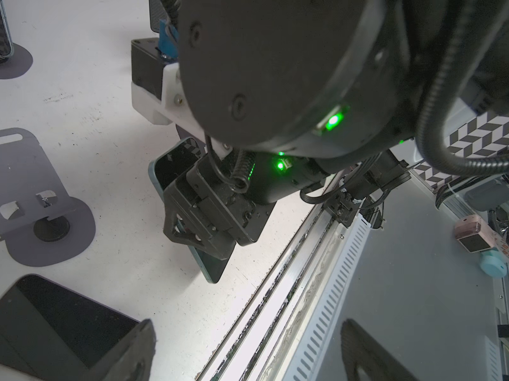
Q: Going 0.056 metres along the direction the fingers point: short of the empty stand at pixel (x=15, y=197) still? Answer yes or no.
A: yes
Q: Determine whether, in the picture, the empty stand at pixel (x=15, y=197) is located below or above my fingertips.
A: In the picture, the empty stand at pixel (x=15, y=197) is above the fingertips.
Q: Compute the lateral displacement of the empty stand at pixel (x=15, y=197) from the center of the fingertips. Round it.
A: Best guess: 22 centimetres left.
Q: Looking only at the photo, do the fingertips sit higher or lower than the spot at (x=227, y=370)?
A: In the photo, the fingertips appear higher than the spot at (x=227, y=370).
